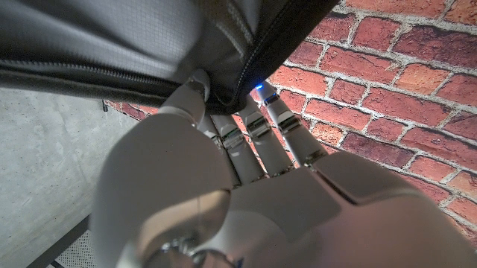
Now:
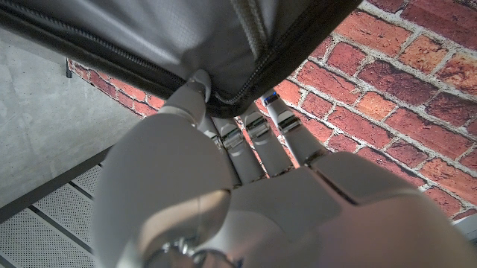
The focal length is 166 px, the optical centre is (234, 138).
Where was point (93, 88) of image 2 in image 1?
[126, 116]
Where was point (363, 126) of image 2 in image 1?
[408, 105]
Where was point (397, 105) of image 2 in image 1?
[451, 72]
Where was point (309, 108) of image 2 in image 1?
[339, 96]
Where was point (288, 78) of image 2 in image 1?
[309, 69]
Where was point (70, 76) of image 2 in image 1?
[106, 109]
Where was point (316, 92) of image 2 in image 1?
[344, 78]
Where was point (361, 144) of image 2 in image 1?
[409, 125]
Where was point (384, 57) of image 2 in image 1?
[425, 21]
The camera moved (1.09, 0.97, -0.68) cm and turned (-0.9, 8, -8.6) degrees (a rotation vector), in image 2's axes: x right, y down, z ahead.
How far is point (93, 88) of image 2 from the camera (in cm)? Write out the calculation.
Match in image 1: (126, 116)
Lens distortion: small
With the camera's turn undone = (126, 116) rotated by (0.9, -8, 8.6) degrees = (95, 91)
Disparity in y = 91 − 88 = 3 px, too small to triangulate
Depth ≈ 103.0 cm
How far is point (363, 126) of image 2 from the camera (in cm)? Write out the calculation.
Match in image 1: (408, 105)
Lens distortion: small
With the camera's turn undone = (408, 105) rotated by (0.9, -8, 8.6) degrees = (368, 128)
Disparity in x = 368 − 363 = 5 px, too small to triangulate
Depth ≈ 51.3 cm
